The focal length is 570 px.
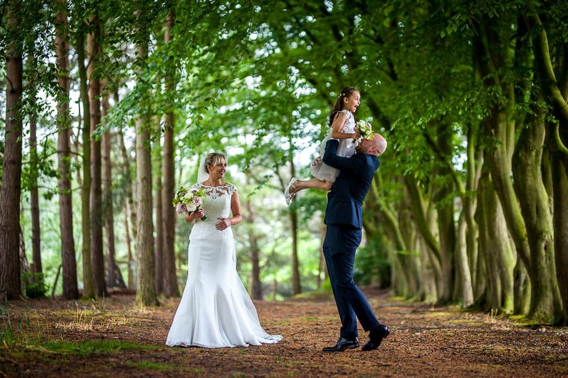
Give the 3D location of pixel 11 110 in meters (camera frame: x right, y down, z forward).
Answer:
(-3.90, -1.12, 8.23)

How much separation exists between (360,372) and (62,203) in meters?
9.59

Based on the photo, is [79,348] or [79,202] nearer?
[79,348]

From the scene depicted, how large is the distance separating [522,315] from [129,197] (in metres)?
14.2

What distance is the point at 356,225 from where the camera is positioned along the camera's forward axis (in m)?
5.95

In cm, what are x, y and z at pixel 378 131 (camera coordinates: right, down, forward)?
(239, -146, 1462)

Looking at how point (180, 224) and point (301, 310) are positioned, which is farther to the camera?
point (180, 224)

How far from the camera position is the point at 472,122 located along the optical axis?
1065cm

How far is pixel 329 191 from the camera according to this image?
6.29m

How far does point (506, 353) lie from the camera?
6398 millimetres

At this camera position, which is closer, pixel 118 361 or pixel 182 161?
pixel 118 361

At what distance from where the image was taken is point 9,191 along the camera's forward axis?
10961 millimetres

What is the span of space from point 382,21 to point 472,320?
6491mm

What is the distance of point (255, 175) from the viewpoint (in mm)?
33562

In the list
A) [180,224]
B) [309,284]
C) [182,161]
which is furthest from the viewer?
[309,284]

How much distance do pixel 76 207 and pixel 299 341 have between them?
21938mm

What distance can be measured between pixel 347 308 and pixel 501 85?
6110 millimetres

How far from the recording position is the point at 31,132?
13930 mm

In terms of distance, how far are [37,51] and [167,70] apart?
7.78 feet

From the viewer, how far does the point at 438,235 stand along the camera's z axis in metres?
16.1

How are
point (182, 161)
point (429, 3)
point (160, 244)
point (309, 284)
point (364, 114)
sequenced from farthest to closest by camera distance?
point (309, 284), point (182, 161), point (160, 244), point (364, 114), point (429, 3)

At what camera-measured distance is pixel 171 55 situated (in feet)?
29.8

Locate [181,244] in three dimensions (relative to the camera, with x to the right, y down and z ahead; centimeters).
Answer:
(-529, 284, 2962)
